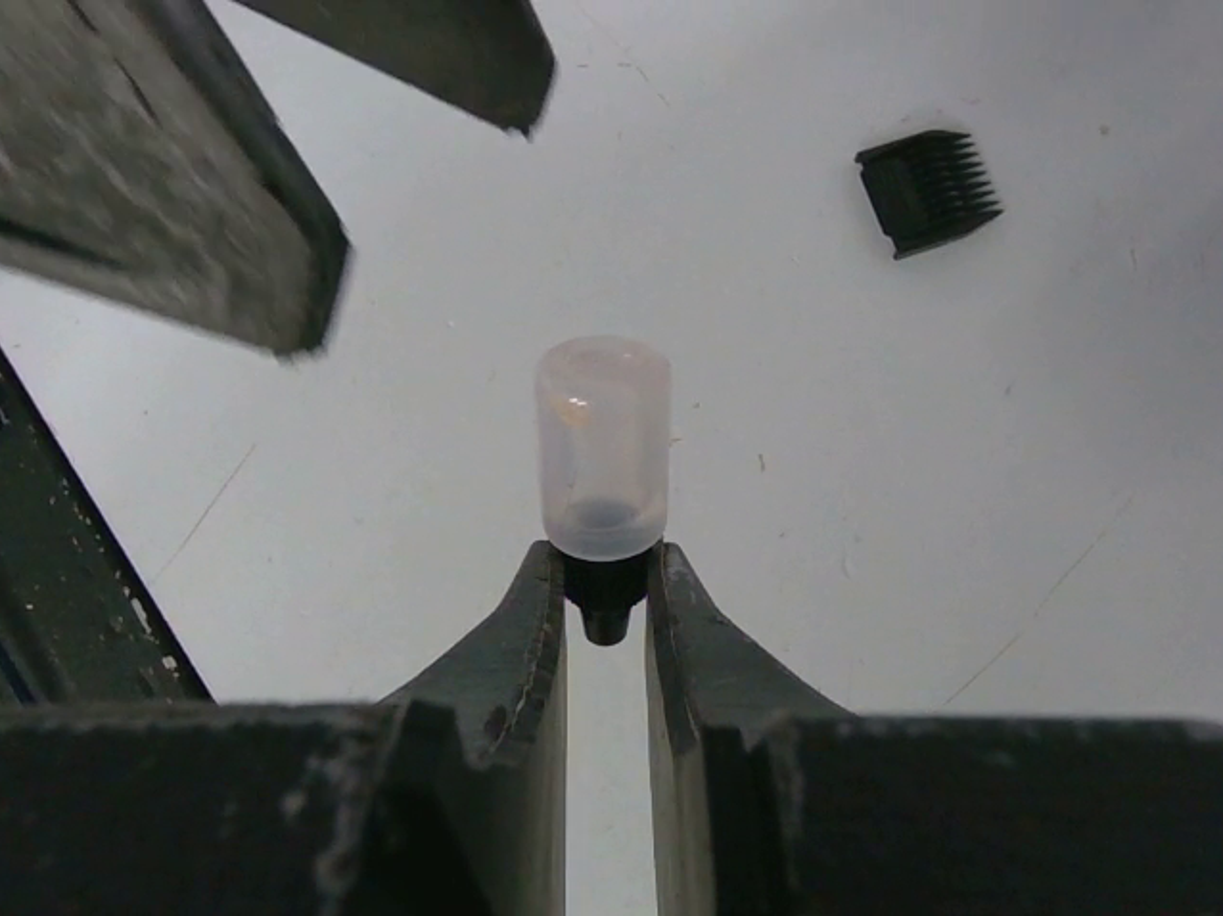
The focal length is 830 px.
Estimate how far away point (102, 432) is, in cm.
36.1
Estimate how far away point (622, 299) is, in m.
0.357
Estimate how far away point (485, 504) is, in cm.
34.7
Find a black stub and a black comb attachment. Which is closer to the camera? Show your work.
Black stub: pixel (604, 585), depth ≈ 13.1 cm
Black comb attachment: pixel (926, 183), depth ≈ 34.9 cm
Comparison: 13.1 < 34.9
Answer: black stub
